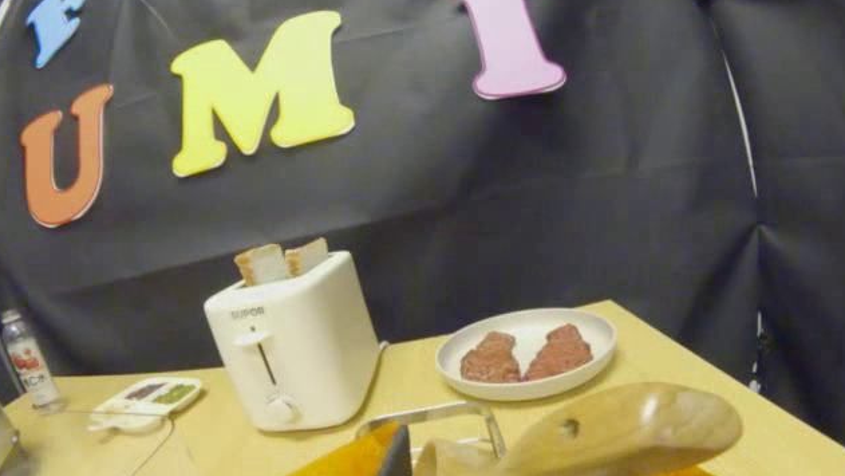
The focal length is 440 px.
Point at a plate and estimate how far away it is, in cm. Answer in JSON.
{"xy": [528, 325], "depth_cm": 56.1}
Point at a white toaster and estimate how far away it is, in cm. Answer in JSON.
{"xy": [291, 325], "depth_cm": 37.7}
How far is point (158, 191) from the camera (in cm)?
63.5
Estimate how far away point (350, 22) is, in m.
0.668
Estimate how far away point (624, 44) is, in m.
0.705
